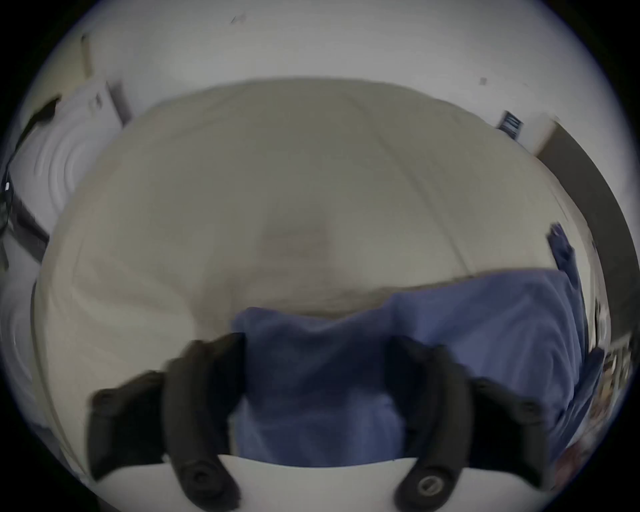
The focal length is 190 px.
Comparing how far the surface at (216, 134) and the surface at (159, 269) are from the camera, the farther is the surface at (216, 134).
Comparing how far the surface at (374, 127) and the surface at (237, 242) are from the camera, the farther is the surface at (374, 127).
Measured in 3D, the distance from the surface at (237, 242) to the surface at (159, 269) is 7.1 centimetres.
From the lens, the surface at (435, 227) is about 13.6 centimetres away.
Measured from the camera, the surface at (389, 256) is 12.2 centimetres away.
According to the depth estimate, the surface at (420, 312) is 12.7 centimetres from the camera.
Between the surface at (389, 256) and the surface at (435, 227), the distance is 5.6 centimetres.
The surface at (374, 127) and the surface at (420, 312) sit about 22.8 centimetres from each other.
